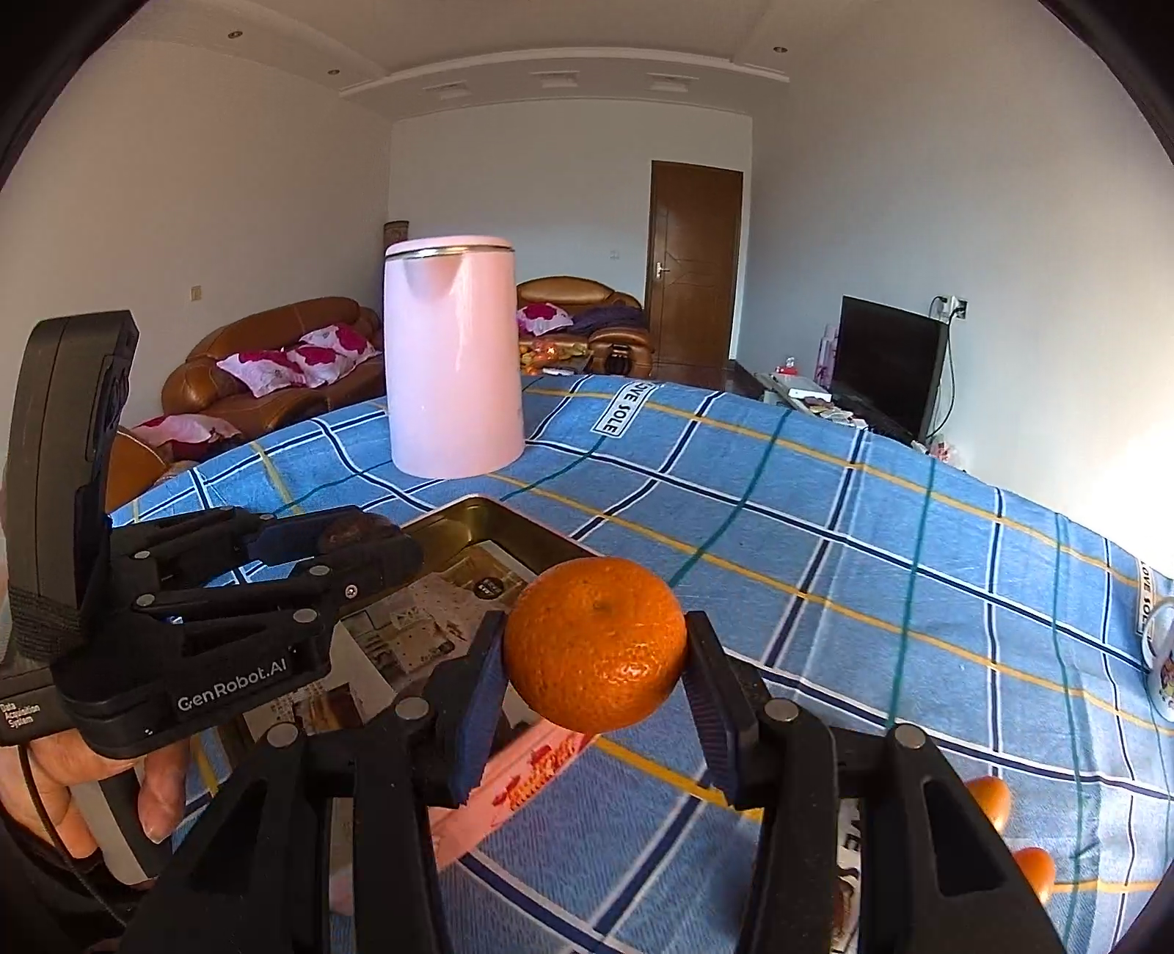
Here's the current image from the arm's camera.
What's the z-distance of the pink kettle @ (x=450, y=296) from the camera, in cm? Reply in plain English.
Looking through the camera, the pink kettle @ (x=450, y=296) is about 32.3 cm away.
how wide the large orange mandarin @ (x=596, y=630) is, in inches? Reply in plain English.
The large orange mandarin @ (x=596, y=630) measures 1.7 in across.
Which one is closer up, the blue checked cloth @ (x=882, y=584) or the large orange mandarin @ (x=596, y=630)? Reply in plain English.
Of the blue checked cloth @ (x=882, y=584) and the large orange mandarin @ (x=596, y=630), the shallower in depth is the large orange mandarin.
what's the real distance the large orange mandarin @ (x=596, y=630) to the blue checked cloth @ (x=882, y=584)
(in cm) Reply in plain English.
A straight line from the large orange mandarin @ (x=596, y=630) to the blue checked cloth @ (x=882, y=584) would be 27.4 cm long.
